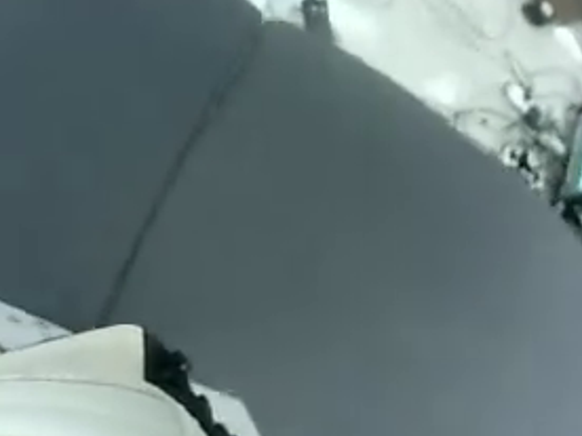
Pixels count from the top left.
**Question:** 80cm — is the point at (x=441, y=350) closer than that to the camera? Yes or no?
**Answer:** yes

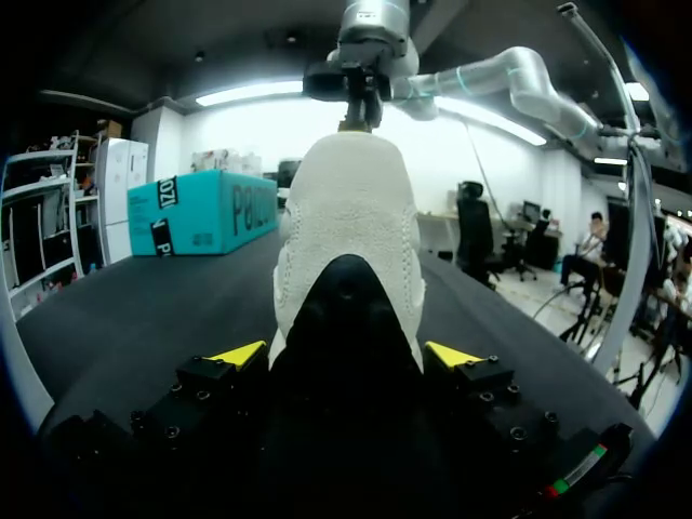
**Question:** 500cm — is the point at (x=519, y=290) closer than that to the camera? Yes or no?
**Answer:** yes

